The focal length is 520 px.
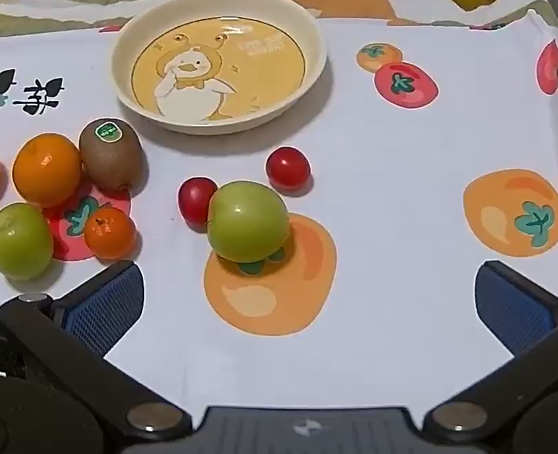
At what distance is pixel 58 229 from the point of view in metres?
0.381

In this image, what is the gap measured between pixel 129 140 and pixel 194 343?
0.540ft

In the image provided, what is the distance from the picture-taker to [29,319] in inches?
3.27

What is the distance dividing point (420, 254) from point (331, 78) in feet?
0.646

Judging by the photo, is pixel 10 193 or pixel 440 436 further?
pixel 10 193

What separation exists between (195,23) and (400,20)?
0.419 m

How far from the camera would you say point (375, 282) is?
1.165ft

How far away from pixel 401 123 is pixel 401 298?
166mm

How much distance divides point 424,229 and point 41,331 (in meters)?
0.333

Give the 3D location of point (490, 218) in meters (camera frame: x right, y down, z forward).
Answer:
(0.163, -0.003, 0.380)

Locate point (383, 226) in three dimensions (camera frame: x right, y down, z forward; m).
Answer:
(0.077, 0.000, 0.380)

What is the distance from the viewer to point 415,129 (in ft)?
1.420

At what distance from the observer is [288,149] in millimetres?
389

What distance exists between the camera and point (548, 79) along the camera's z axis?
1.466 feet

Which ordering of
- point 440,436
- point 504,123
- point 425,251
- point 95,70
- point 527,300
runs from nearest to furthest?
1. point 440,436
2. point 527,300
3. point 425,251
4. point 504,123
5. point 95,70

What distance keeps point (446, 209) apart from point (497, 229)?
1.68 inches

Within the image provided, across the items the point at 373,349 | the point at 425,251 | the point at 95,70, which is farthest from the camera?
the point at 95,70

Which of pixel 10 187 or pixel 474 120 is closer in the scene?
pixel 10 187

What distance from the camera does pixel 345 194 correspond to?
0.397 m

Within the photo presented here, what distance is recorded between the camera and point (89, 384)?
2.67 inches

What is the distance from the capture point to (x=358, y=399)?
30.9 centimetres

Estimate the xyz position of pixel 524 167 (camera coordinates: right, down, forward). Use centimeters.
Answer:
(20.8, -4.5, 40.5)

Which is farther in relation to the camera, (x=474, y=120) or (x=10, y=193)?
(x=474, y=120)
